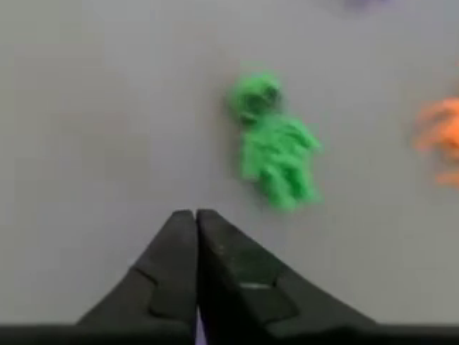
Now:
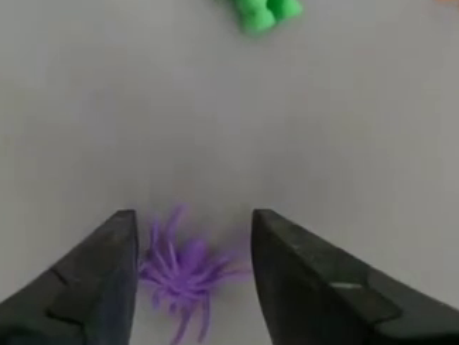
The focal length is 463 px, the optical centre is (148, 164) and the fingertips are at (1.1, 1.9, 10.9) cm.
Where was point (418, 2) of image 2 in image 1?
[418, 186]
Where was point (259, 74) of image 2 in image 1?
[283, 245]
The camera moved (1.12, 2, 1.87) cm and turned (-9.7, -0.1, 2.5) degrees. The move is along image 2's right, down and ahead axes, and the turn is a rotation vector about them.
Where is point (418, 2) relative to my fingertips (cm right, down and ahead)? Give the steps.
Match in image 1: (418, 186)
Lens distortion: small
With the camera's turn undone = (418, 186) rotated by (9.7, 0.1, -2.5) degrees = (420, 95)
Parallax in y = 95 - 2 = 93 px
Pixels from centre = 95 - 164 = -69 px
Depth = (focal length * move down - pixels from centre * move ahead) / parallax = (463 * 2 - (-69) * 1.87) / 93 = (926 - (-129.03)) / 93 = 1055.03 / 93 = 11.3 cm
Right of the camera = (x - centre x) * depth / focal length = (418 - 148) * 11.3 / 463 = 6.6 cm
Down from the camera = (y - centre y) * depth / focal length = (2 - 164) * 11.3 / 463 = -4.0 cm
Offset = (right, down, depth) - fingertips = (6.6, -4.0, 11.3) - (1.1, 1.9, 10.9) = (5.5, -5.9, 0.4) cm
If I closed now, would that point be between the fingertips? no
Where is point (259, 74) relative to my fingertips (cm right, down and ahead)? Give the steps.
Match in image 1: (283, 245)
Lens distortion: small
With the camera's turn undone = (283, 245) rotated by (9.7, 0.1, -2.5) degrees = (284, 160)
Parallax in y = 160 - 74 = 86 px
Pixels from centre = 160 - 164 = -4 px
Depth = (focal length * move down - pixels from centre * move ahead) / parallax = (463 * 2 - (-4) * 1.87) / 86 = (926 - (-7.48)) / 86 = 933.48 / 86 = 10.9 cm
Right of the camera = (x - centre x) * depth / focal length = (259 - 148) * 10.9 / 463 = 2.6 cm
Down from the camera = (y - centre y) * depth / focal length = (74 - 164) * 10.9 / 463 = -2.1 cm
Offset = (right, down, depth) - fingertips = (2.6, -2.1, 10.9) - (1.1, 1.9, 10.9) = (1.5, -4.0, 0.0) cm
If I closed now, would that point be between the fingertips? no
